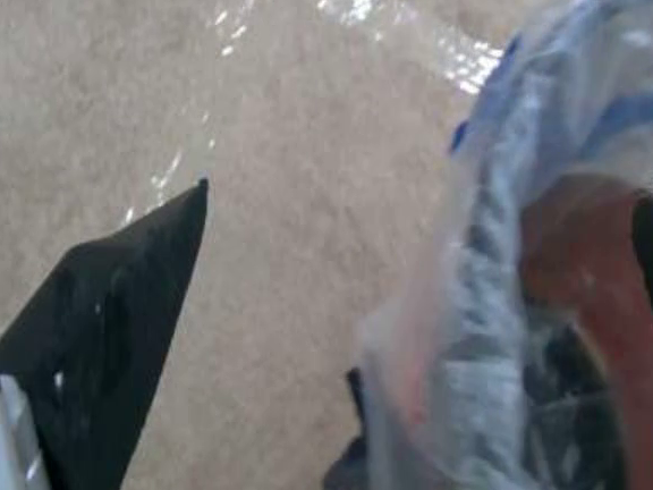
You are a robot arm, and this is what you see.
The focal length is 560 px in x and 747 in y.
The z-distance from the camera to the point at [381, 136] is 48 cm.
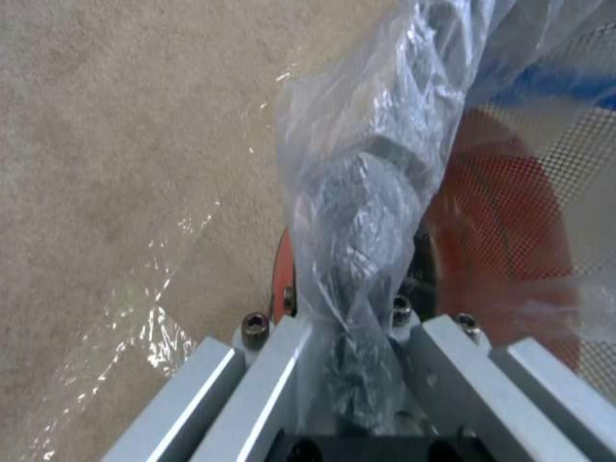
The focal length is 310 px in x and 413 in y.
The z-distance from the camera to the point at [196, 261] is 40 cm.
